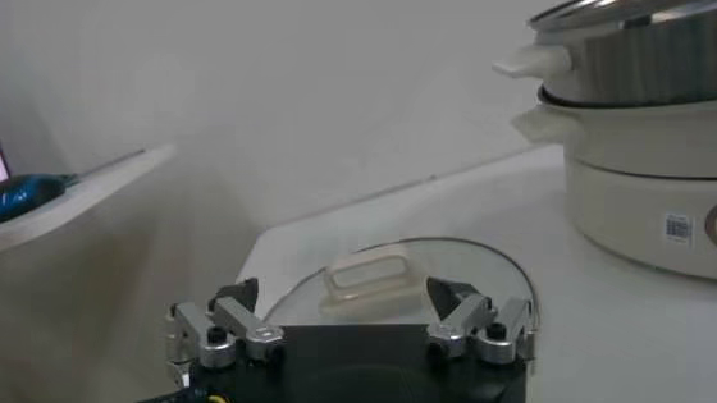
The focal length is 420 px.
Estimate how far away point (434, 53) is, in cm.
66.4
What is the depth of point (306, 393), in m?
0.13
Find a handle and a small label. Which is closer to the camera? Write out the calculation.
Handle: at (403, 278), depth ~ 40.4 cm
Small label: at (677, 221), depth ~ 30.4 cm
Compare the depths: 30.4 < 40.4
Closer: small label
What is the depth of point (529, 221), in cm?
48.8
